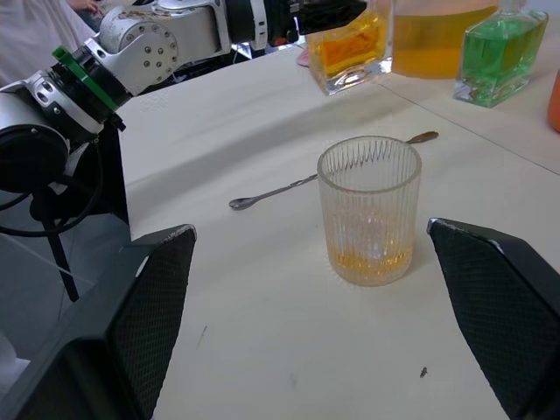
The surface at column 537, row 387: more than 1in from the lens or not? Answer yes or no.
yes
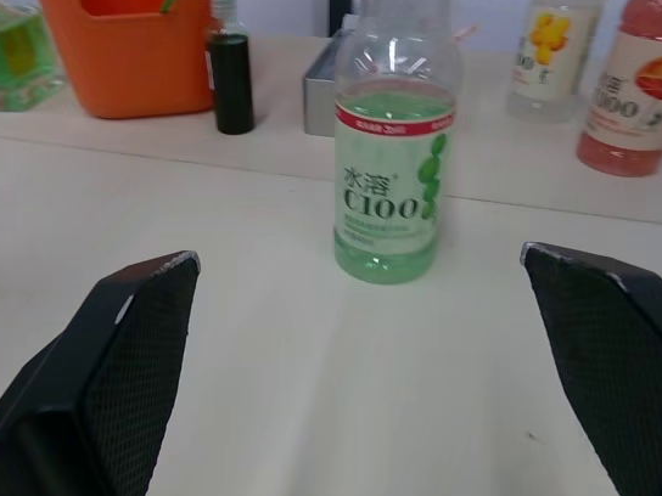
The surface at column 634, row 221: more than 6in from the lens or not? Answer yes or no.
yes
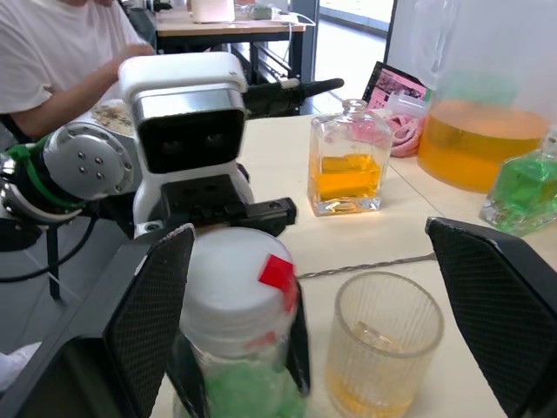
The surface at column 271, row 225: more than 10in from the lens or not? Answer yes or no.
no
